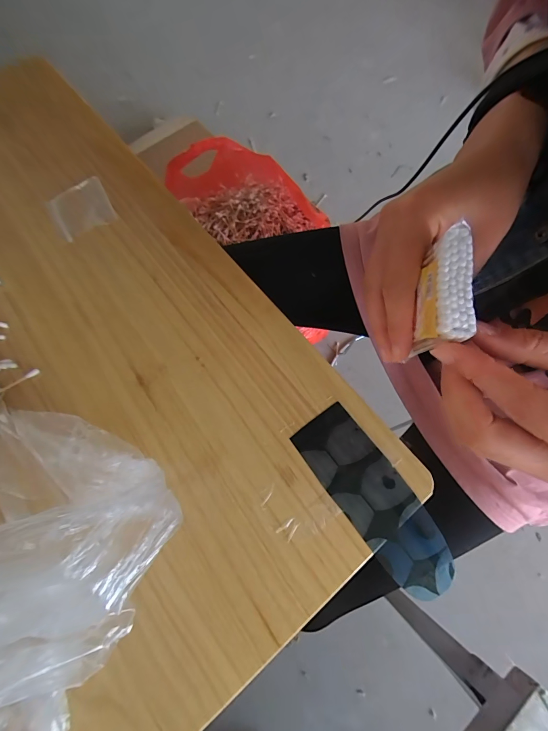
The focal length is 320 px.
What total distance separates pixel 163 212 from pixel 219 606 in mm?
413

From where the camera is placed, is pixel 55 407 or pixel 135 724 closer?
pixel 135 724

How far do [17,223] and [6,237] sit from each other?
0.079ft

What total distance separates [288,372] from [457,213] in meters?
0.192

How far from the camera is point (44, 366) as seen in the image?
0.321 metres

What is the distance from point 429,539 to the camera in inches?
10.98

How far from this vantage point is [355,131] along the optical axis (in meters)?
1.225

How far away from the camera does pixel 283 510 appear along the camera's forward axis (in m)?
0.282

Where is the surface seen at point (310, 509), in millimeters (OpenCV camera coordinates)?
(32, 126, 282)

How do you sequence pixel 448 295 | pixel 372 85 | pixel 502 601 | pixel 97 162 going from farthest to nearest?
pixel 372 85 > pixel 502 601 > pixel 97 162 > pixel 448 295

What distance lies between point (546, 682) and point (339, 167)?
1.468 meters

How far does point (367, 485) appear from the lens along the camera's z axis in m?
0.290

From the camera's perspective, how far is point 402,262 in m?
0.183

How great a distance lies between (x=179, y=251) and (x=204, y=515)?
28.2 cm

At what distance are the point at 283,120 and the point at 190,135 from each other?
0.436 m

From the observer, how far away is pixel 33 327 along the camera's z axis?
334 millimetres

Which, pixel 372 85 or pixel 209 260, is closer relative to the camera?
pixel 209 260

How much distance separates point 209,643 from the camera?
251 millimetres

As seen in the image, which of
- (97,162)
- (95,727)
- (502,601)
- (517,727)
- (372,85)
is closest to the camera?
(95,727)

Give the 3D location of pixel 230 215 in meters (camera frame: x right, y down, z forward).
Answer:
(-0.100, -0.342, 0.734)

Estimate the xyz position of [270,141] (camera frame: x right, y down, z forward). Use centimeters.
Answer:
(-1.3, -98.9, 141.6)

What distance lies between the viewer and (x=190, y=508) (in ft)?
0.928
